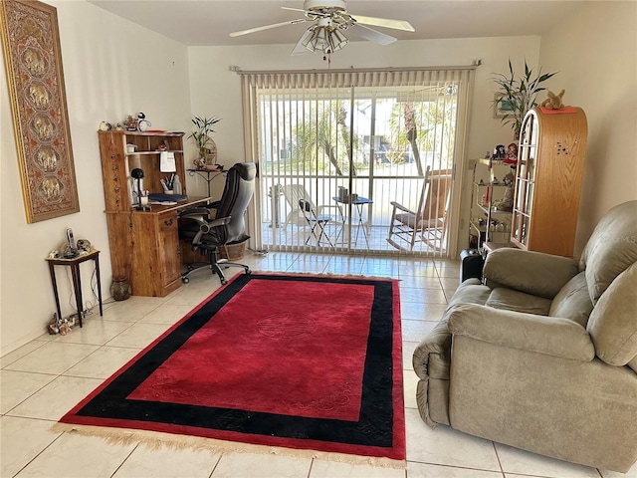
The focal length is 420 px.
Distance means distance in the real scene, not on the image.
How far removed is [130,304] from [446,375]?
2865 mm

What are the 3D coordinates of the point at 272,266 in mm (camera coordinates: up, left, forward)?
(-319, 540, 4887)

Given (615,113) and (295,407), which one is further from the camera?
(615,113)

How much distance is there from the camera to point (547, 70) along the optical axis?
430 cm

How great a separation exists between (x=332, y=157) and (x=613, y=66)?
2924 mm

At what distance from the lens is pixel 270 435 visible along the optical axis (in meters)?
2.02

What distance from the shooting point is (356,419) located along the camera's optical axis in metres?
2.13

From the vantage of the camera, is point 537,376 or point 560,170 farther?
point 560,170

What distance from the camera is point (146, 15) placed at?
3.89 m

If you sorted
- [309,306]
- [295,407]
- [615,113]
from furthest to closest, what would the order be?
1. [309,306]
2. [615,113]
3. [295,407]

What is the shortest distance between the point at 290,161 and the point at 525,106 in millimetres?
2674

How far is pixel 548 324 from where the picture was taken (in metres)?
1.71

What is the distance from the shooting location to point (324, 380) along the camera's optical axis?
97.8 inches

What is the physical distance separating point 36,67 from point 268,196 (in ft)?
9.45

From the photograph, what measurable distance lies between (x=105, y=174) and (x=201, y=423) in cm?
256

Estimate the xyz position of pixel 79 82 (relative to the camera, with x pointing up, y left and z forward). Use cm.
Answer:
(128, 195, 341)

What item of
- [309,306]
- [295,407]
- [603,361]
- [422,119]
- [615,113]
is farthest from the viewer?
[422,119]

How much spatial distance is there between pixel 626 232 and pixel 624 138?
1244mm

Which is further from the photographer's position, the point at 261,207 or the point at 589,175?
the point at 261,207

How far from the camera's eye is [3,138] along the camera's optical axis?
2754mm

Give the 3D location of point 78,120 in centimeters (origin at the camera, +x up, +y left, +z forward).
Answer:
(96, 196, 341)

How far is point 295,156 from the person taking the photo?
5223 mm

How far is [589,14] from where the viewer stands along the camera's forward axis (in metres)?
3.34
